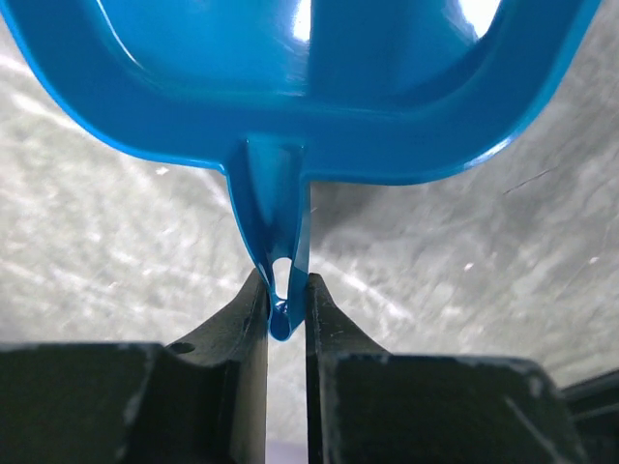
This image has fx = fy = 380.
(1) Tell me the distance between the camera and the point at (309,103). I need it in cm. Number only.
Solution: 10.7
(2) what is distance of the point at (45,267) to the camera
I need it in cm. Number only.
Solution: 20.6
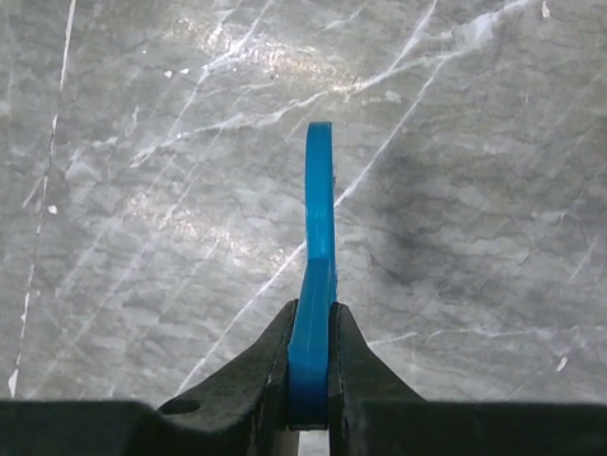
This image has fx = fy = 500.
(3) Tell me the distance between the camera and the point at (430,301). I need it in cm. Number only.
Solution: 28.2
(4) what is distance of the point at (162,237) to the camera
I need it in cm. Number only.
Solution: 32.1
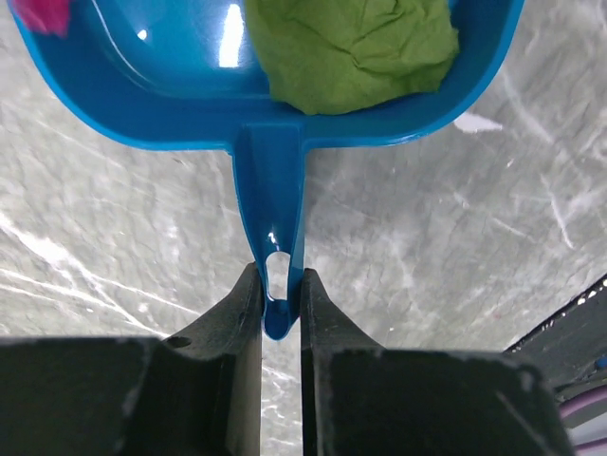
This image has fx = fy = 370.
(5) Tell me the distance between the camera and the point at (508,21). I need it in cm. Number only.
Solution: 8.4
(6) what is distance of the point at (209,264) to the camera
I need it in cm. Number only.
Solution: 17.4
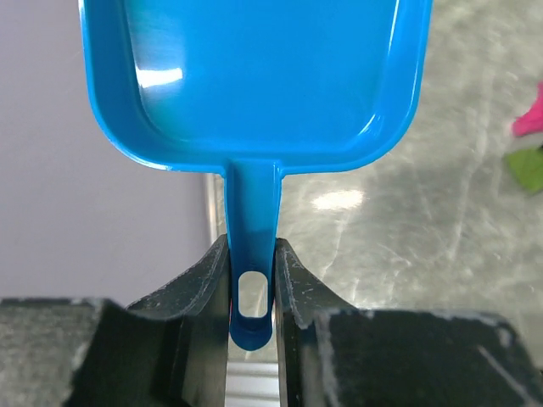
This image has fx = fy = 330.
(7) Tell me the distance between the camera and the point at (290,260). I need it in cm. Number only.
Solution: 11.4
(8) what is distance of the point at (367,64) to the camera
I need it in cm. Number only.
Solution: 12.6
